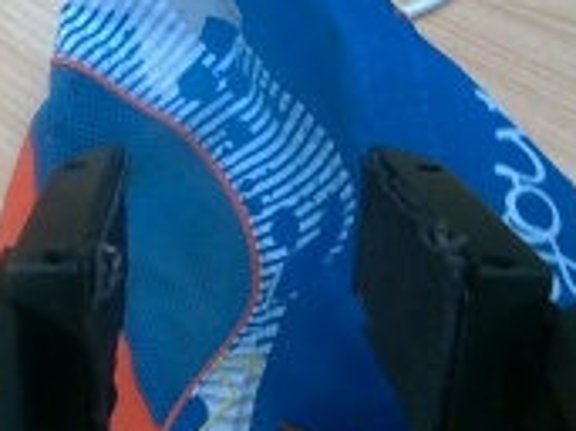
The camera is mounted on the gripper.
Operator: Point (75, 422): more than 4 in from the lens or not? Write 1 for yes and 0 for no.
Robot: 0
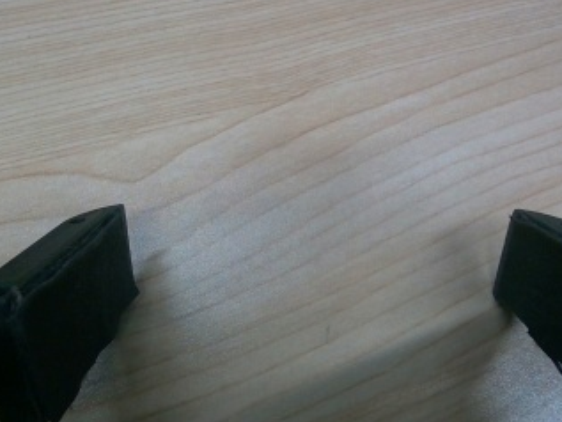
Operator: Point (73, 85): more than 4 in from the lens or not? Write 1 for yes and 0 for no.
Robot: 1
